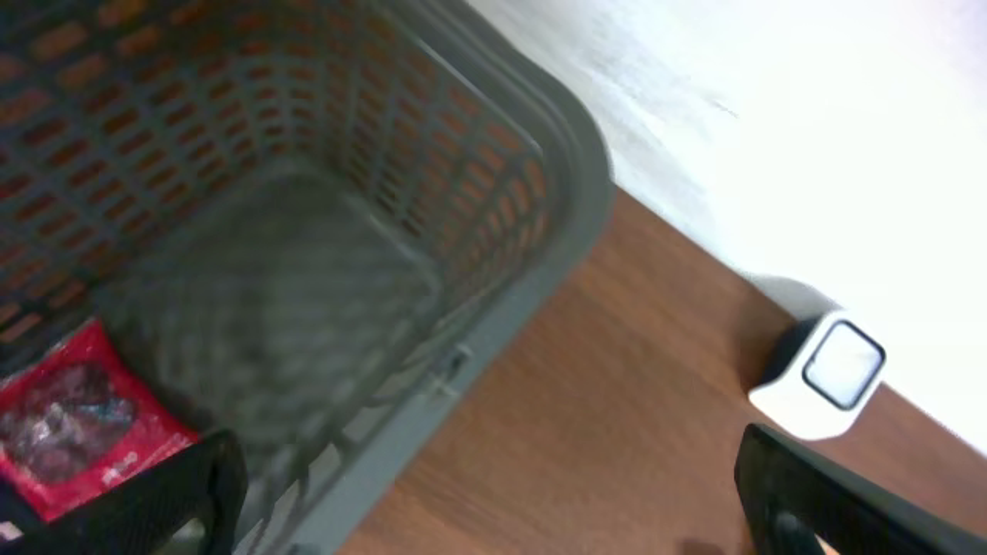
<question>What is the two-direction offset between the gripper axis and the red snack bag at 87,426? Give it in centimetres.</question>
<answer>29 cm left / 18 cm down</answer>
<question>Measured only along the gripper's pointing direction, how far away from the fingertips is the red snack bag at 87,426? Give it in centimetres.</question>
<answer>Approximately 20 cm</answer>
